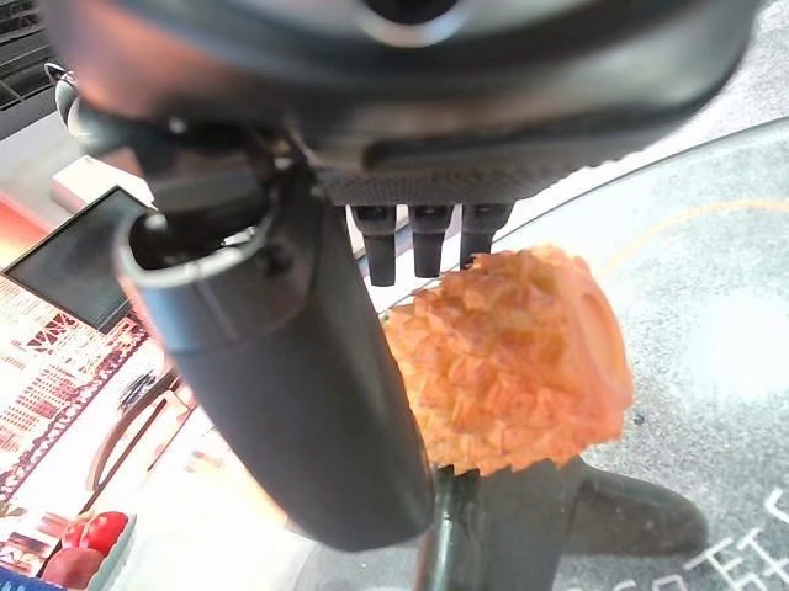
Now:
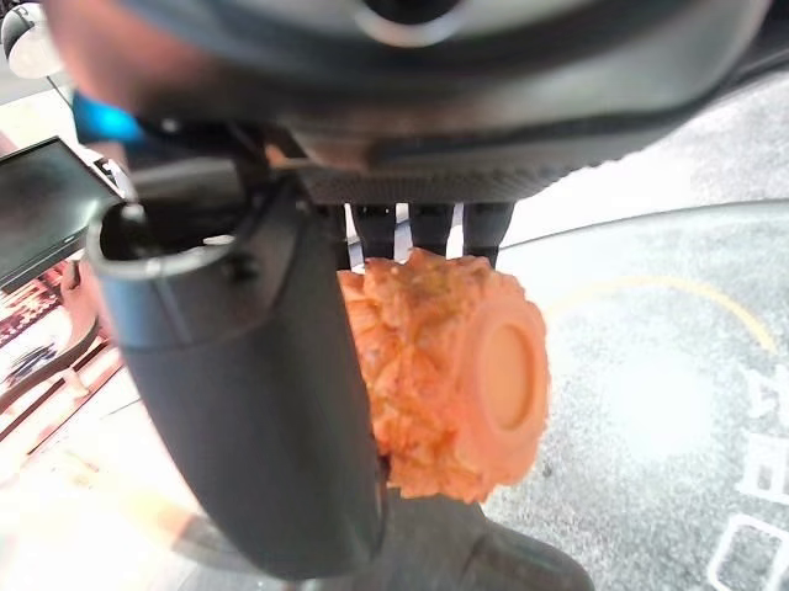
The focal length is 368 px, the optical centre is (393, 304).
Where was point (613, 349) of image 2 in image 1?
[693, 285]
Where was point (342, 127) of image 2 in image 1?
on the gripper
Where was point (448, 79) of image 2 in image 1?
on the gripper
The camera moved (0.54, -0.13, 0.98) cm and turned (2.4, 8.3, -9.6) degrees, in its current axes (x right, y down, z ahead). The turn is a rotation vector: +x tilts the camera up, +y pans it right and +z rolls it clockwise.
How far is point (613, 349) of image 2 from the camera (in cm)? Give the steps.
In image 1: (693, 285)
Lens distortion: small
With the camera's turn undone = (693, 285) rotated by (-2.4, -8.3, 9.6) degrees = (612, 343)
Shift in y = 343 - 349 = -6 px, too small to triangulate
Estimated depth ~ 13.5 cm
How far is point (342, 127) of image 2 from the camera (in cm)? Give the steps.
In image 1: it moves with the camera, so can't triangulate
Estimated depth ~ 4.6 cm
